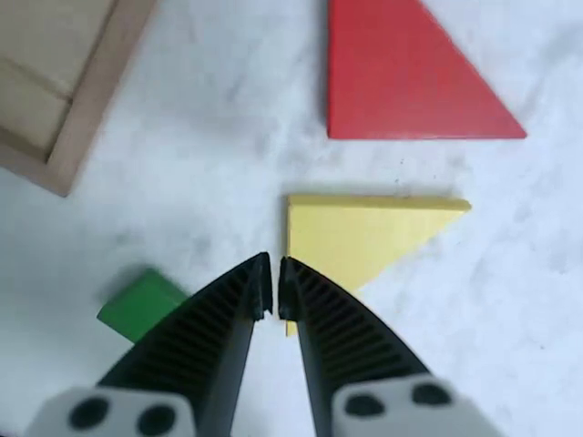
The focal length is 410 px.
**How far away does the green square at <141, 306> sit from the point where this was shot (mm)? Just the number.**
170

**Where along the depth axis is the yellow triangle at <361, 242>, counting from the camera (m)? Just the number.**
0.16

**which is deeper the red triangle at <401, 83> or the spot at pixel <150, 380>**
red triangle at <401, 83>

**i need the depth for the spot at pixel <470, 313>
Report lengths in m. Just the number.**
0.18

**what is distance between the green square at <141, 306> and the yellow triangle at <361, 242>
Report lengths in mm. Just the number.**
94

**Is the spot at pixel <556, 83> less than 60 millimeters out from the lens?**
no

